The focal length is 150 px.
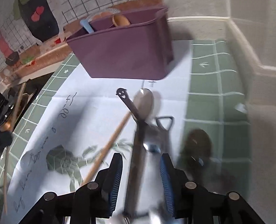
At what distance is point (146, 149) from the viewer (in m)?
0.172

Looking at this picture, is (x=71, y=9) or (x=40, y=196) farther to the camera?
(x=71, y=9)

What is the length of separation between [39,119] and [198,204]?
34.4 centimetres

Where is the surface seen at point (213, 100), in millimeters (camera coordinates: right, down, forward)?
(103, -17, 182)

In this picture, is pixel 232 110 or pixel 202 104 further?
pixel 202 104

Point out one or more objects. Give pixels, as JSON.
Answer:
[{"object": "bench", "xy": [268, 149]}]

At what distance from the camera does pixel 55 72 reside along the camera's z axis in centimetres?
37.3

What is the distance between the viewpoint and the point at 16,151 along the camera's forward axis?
24.0cm

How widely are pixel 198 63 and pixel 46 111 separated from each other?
333 millimetres

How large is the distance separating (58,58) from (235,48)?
542mm

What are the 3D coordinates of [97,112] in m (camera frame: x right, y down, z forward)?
(-0.067, 0.001, 0.238)

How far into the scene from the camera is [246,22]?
0.174 m

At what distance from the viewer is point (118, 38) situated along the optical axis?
7.72 inches

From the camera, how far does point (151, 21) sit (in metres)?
0.161

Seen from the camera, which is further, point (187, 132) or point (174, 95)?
point (174, 95)

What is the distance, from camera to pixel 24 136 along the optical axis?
263mm

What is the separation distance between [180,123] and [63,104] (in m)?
0.239

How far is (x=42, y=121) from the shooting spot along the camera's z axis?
0.906 ft
